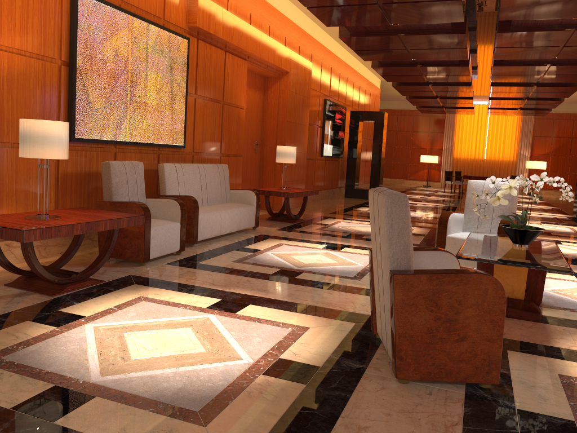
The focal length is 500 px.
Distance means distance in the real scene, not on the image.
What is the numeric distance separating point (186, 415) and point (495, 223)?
4369mm

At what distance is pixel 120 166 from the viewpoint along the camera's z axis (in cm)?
496

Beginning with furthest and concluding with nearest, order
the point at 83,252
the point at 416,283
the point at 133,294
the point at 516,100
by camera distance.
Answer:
the point at 516,100
the point at 83,252
the point at 133,294
the point at 416,283

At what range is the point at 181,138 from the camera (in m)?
6.60

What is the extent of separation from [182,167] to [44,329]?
11.3 ft

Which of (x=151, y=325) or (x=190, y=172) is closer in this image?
(x=151, y=325)

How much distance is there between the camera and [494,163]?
77.3ft

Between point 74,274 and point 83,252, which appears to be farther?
point 83,252

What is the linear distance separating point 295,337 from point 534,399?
133cm

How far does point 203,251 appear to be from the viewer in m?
5.58

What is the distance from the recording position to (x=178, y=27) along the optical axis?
6.45 meters

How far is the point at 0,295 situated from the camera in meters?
3.57

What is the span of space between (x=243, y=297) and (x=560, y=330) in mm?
2317

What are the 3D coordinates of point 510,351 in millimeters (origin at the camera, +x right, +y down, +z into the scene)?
(1367, 953, 3071)

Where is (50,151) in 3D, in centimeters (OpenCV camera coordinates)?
(-173, -32, 364)

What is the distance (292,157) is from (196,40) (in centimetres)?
247

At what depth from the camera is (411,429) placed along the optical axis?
6.90 ft

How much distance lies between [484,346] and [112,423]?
1751 mm

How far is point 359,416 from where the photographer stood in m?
2.18

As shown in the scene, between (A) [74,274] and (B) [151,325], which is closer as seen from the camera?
(B) [151,325]

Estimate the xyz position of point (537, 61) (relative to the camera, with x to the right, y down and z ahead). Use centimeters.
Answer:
(521, -281, 1043)

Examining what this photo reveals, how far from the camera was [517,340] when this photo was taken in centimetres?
328

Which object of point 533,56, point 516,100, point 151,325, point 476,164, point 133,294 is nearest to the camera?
point 151,325
